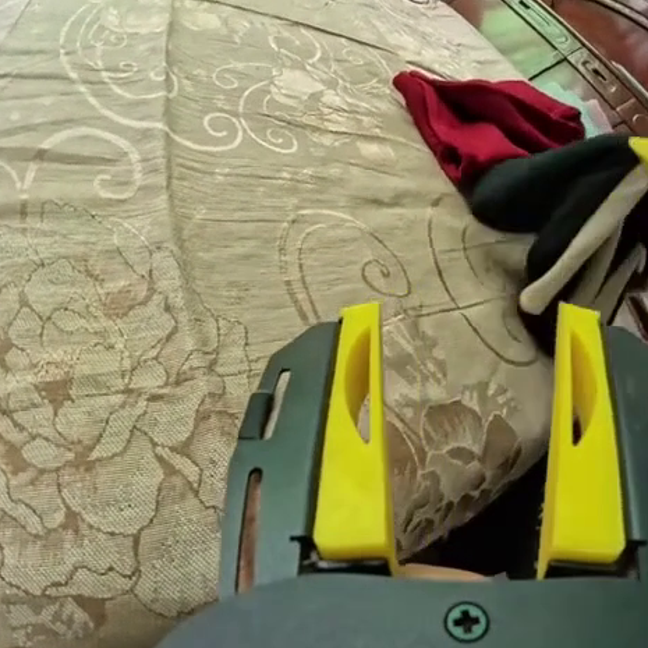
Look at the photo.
From where the picture was taken, the surface at (x=619, y=84) is about 880 millimeters away.
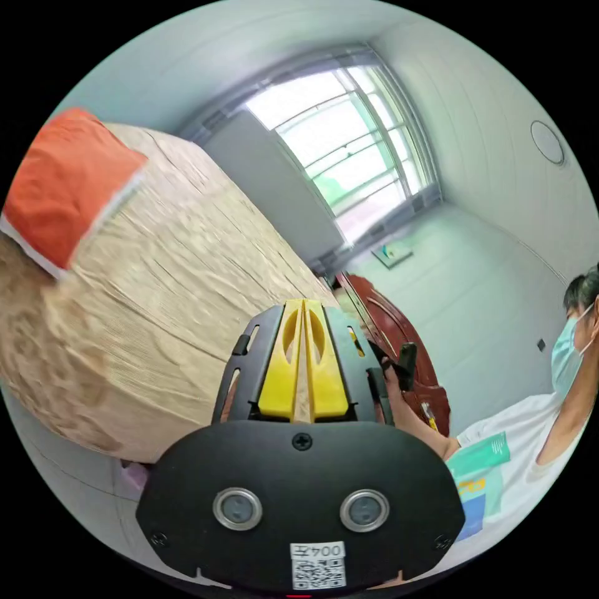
From where the picture was taken, the surface at (x=199, y=259) is about 487 millimeters away.
